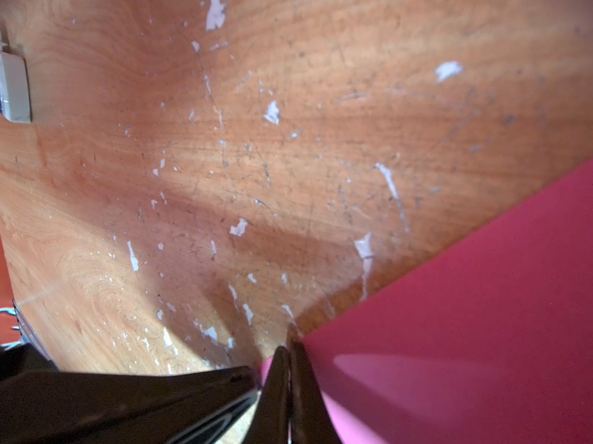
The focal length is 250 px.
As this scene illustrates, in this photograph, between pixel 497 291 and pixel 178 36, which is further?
pixel 178 36

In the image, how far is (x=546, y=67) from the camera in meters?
0.050

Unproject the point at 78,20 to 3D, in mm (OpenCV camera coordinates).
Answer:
(-133, -115, 145)

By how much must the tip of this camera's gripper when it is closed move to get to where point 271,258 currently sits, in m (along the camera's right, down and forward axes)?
(-0.007, -0.036, 0.001)

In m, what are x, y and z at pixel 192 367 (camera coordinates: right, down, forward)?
(-0.061, 0.079, 0.144)

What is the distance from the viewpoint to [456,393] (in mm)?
68

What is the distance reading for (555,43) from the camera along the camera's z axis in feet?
0.160

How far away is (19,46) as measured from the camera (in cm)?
20.9

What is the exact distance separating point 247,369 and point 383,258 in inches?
3.08

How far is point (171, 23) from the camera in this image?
103 mm

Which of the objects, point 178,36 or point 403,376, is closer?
point 403,376

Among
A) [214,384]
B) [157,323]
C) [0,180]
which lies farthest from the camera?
[0,180]

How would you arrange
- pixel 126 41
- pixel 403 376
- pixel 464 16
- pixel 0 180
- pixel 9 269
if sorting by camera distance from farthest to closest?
1. pixel 9 269
2. pixel 0 180
3. pixel 126 41
4. pixel 403 376
5. pixel 464 16

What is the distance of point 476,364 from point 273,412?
0.172ft

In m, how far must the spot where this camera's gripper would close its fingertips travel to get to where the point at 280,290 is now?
0.024

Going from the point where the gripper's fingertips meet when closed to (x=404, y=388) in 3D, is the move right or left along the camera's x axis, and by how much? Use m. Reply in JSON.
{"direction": "right", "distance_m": 0.034}

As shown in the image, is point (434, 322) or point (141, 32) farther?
point (141, 32)

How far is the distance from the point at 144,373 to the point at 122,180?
134 millimetres

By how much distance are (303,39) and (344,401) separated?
0.111m

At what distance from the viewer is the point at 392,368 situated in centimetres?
7.7

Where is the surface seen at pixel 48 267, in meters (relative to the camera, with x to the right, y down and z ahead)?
(-0.291, 0.049, 0.283)

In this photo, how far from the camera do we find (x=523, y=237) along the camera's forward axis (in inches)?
2.21

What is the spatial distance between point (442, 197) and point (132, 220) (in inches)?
6.51

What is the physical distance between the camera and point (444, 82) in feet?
0.193

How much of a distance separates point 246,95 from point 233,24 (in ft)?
0.076

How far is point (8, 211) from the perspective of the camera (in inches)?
13.82

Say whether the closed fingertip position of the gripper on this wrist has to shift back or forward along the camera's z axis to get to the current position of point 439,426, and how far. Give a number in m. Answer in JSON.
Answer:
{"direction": "back", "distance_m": 0.024}
